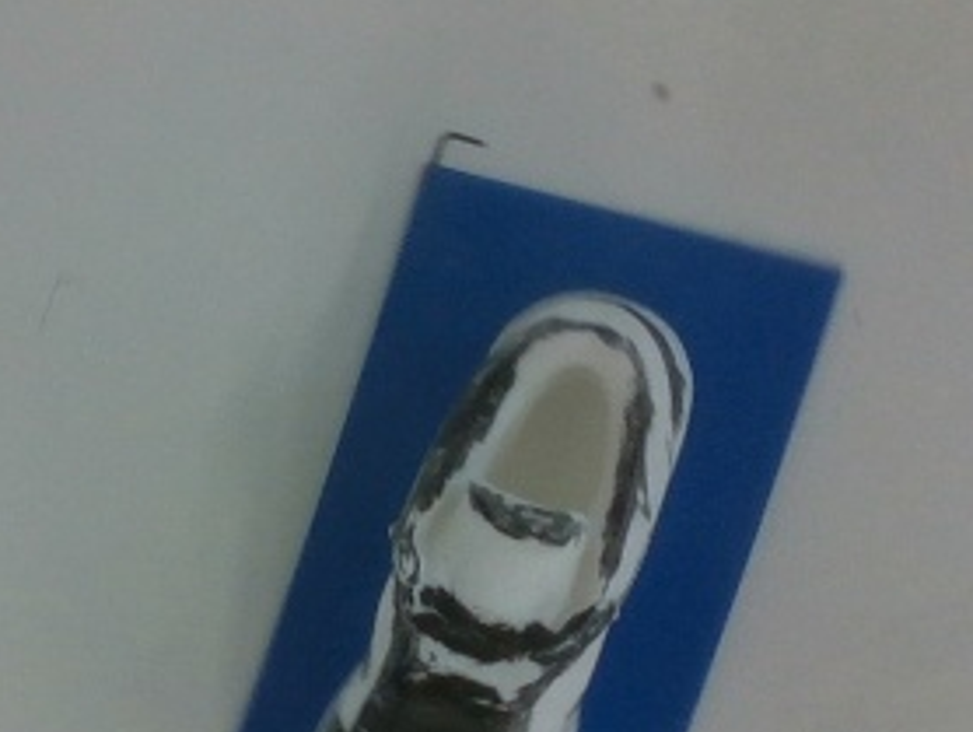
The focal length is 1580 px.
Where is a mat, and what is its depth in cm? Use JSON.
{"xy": [747, 460], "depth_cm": 35.7}
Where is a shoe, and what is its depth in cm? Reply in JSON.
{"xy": [491, 667], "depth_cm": 31.5}
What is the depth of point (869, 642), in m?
0.347
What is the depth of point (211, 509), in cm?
39.2
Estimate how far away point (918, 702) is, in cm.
34.4
